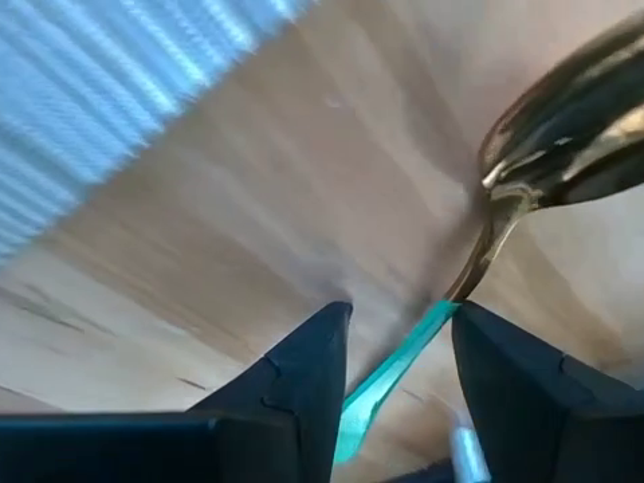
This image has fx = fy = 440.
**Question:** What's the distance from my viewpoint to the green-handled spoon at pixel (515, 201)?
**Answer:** 7.9 cm

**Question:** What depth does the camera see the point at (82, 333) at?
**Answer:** 11.0 cm

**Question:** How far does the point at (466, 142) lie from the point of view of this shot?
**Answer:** 7.5 cm

